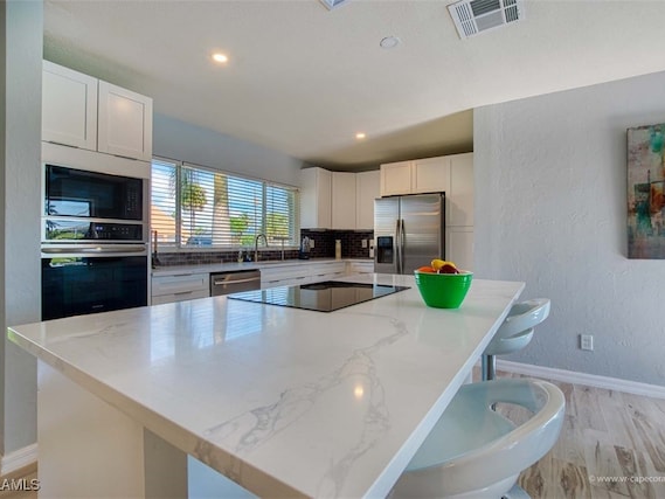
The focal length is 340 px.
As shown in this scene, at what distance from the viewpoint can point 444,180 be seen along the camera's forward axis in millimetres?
3932

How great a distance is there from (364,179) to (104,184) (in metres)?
3.45

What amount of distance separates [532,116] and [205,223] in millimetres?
3265

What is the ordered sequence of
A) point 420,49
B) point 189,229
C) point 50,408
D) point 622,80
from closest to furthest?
1. point 50,408
2. point 420,49
3. point 622,80
4. point 189,229

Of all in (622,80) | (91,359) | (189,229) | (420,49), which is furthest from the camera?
(189,229)

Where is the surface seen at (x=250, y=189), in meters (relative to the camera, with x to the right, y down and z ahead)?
(-1.00, -0.73, 4.16)

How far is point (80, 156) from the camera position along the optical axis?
2.06 m

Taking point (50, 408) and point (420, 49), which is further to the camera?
point (420, 49)

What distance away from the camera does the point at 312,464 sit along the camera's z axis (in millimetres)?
367

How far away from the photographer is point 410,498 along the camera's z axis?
1.92 feet

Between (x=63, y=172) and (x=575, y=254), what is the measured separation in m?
3.60

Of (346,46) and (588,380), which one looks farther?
(588,380)

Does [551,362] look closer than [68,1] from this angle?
No

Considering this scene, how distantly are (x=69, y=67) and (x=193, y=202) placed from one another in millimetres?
1483

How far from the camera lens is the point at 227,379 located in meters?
0.59

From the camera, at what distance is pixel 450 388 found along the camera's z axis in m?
0.57

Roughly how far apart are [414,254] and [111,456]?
3449 mm

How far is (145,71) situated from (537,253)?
329cm

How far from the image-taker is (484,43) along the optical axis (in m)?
2.03

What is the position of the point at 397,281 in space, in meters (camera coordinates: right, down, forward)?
(0.39, 0.19, 2.05)

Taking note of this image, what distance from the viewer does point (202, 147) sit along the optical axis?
3606 millimetres

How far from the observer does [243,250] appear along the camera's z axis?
410 centimetres

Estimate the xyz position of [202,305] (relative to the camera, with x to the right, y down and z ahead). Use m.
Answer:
(-0.49, 0.21, 1.29)
